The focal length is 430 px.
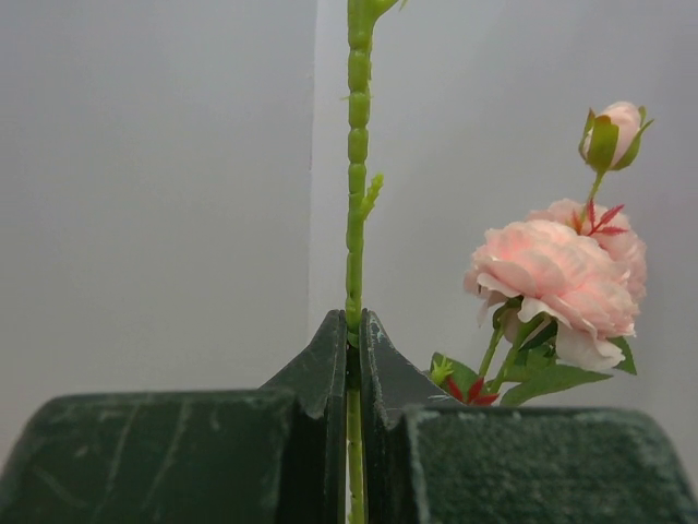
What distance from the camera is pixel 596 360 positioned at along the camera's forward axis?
17.7 cm

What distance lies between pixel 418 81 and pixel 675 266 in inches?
11.01

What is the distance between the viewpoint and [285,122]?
1.627ft

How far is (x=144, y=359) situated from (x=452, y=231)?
34.3cm

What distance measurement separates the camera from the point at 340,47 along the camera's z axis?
1.609ft

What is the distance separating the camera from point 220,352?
511 mm

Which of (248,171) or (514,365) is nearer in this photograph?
(514,365)

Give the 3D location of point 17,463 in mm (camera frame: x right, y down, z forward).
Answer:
(-25, 14, 31)

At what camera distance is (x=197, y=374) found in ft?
1.625

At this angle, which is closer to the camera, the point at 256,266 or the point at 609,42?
the point at 609,42

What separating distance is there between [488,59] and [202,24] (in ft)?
0.866

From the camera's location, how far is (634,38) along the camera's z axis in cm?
30.4

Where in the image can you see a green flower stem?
(354,164)

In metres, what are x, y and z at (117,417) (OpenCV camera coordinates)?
(-0.019, 0.011, 0.033)

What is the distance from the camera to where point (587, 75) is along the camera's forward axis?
32.7 centimetres

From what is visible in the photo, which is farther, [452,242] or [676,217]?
[452,242]

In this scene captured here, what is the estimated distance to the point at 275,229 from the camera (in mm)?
526

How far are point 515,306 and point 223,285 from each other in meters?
0.371
